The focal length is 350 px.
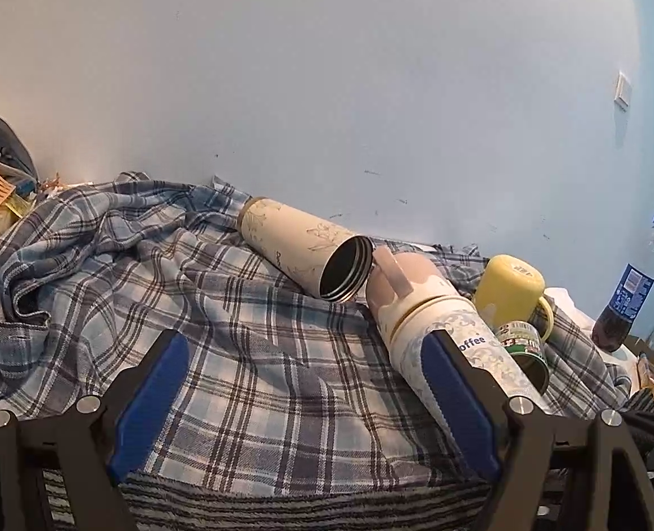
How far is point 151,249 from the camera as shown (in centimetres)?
35.3

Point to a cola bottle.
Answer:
(628, 293)

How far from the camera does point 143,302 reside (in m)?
0.296

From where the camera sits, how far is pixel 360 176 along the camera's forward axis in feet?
1.878

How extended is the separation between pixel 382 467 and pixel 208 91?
1.662 feet

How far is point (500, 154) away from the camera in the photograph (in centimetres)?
61.8

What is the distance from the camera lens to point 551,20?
1.613 feet

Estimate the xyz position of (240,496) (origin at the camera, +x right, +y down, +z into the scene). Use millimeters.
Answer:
(-44, 128, 155)

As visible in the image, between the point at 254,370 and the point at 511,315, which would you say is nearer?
the point at 254,370

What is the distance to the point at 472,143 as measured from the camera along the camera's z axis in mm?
591

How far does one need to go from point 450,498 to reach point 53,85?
2.264ft

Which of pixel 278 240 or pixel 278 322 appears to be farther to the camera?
pixel 278 240

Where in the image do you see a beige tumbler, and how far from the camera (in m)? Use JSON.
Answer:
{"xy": [306, 254], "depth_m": 0.358}

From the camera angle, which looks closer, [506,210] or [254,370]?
[254,370]

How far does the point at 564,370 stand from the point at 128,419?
446 millimetres

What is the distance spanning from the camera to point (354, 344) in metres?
0.335

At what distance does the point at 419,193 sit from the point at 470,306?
0.377m

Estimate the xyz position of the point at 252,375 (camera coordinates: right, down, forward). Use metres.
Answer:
(-0.058, 0.089, 0.263)

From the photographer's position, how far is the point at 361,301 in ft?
1.280
